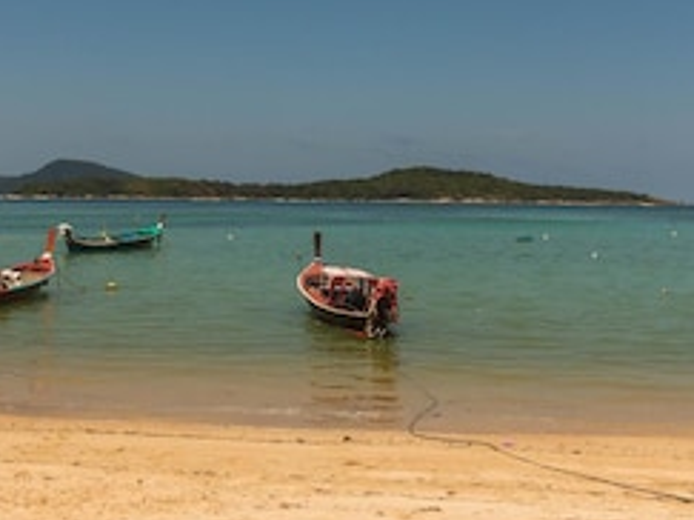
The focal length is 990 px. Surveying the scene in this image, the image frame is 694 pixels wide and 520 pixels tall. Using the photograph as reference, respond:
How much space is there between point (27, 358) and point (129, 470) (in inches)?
451

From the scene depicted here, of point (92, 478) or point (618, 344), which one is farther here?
point (618, 344)

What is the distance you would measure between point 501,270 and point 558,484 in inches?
1542

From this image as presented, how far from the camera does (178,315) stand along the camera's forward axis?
30.1 meters

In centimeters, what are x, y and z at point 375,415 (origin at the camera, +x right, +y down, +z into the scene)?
(44, 254, 1702)

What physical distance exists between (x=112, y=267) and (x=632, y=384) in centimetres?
3365

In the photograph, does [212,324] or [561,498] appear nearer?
[561,498]

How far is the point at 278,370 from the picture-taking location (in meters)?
21.1

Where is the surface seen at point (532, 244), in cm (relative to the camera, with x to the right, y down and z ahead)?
(1475, -147, 8101)

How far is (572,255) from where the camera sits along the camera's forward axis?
6561 centimetres

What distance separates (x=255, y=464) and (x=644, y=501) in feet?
14.7

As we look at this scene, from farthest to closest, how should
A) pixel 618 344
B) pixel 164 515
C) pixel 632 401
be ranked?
pixel 618 344
pixel 632 401
pixel 164 515

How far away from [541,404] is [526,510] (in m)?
8.38

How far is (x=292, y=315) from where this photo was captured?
30.2 meters

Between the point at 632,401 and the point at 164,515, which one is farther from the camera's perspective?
the point at 632,401

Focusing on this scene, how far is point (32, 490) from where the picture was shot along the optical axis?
10163mm

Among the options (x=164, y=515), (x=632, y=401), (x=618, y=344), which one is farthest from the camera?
(x=618, y=344)

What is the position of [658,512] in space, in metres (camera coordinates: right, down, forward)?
(2.98, 2.40, 10.13)

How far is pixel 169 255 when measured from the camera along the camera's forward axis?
5932cm

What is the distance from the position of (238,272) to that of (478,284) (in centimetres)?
1156

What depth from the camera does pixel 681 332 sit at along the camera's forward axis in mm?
28076

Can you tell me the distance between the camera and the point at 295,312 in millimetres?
30920

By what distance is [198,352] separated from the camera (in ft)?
76.1
